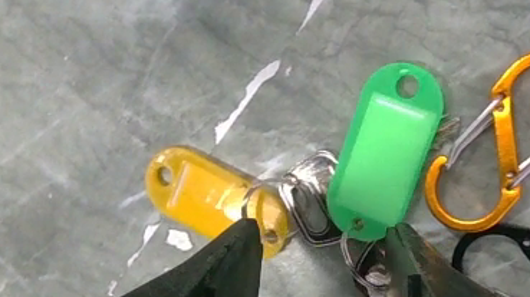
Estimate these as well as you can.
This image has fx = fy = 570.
Operator: Which way would a fan aimed from the yellow tag @ (201, 192) at the green tag @ (384, 152) push the air, right or left as seen by the camera?
A) right B) left
Robot: A
Operator: If I nudge the green tag @ (384, 152) away from the yellow tag @ (201, 192), which way does it travel in the photo, right or left?
A) right B) left
Robot: A
